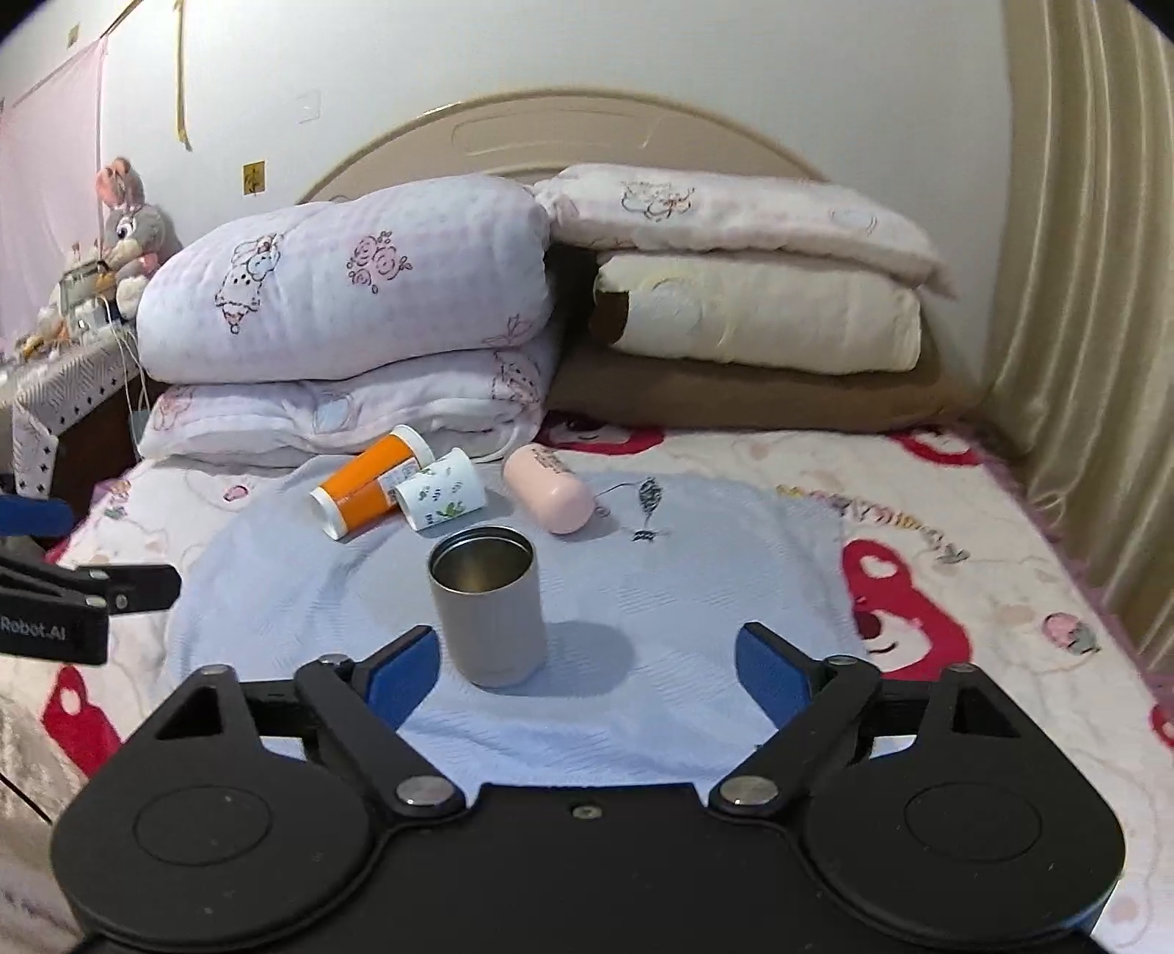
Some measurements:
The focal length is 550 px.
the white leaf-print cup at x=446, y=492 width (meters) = 0.06
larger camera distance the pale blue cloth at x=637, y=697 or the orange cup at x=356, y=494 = orange cup
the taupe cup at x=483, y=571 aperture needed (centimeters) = 7
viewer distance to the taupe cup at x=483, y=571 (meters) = 0.38
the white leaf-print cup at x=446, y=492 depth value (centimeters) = 54
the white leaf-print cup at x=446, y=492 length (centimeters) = 8
